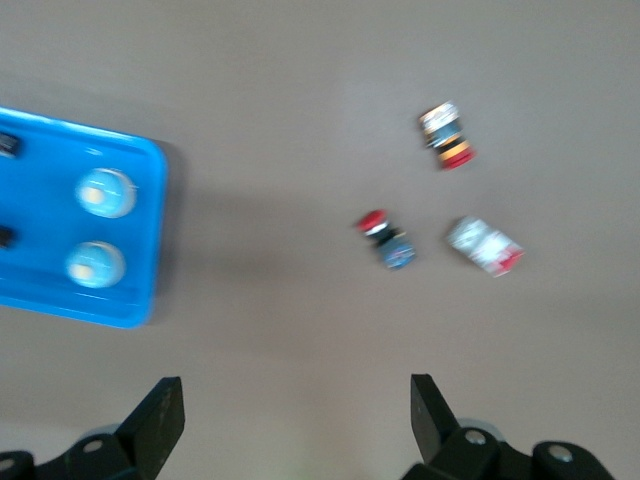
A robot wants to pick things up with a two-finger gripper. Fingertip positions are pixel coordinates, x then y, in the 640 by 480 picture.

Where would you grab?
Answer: [[422, 147], [464, 127]]

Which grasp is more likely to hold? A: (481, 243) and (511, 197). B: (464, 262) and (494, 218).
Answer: B

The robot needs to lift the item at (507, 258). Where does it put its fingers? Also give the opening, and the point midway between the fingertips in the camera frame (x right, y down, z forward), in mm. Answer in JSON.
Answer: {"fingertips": [[469, 262], [498, 225]], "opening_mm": 58, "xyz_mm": [204, 3, 489]}

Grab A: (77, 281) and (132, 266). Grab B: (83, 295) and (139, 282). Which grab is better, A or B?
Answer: A

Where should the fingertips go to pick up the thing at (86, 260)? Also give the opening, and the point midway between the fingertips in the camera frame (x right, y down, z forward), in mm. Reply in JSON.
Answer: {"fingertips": [[84, 235], [116, 289]], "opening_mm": 85, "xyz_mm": [-306, 30, 531]}

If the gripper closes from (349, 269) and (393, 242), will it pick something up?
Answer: No

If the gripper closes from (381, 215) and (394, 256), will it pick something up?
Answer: No

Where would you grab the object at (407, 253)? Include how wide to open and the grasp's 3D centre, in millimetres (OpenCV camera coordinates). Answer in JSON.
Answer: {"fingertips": [[369, 248], [406, 224]], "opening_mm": 60, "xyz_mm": [88, -7, 522]}

